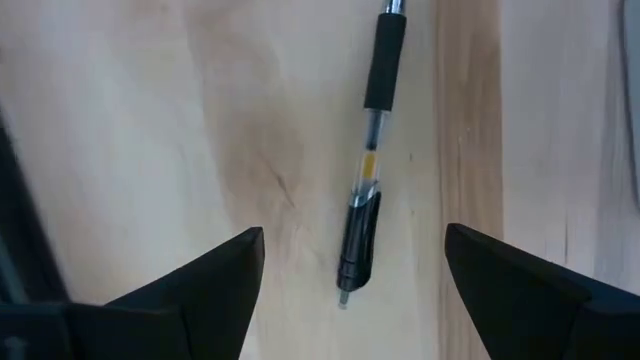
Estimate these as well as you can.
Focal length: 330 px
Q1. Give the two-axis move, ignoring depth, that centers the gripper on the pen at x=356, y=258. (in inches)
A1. Right: 0.2 in, down: 1.2 in

